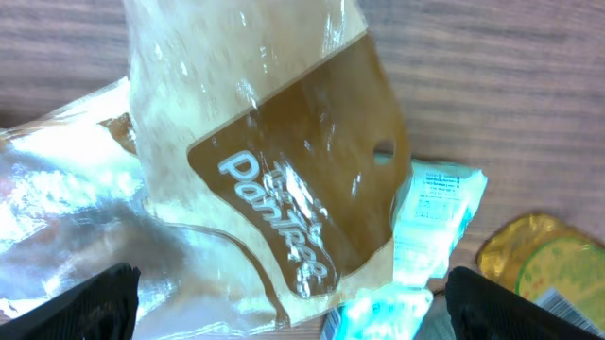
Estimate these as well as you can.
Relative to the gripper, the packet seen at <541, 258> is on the right.
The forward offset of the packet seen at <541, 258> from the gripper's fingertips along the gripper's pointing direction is 6.6 centimetres.
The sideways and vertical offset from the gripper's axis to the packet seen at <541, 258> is 13.8 centimetres to the right and 4.8 centimetres down.
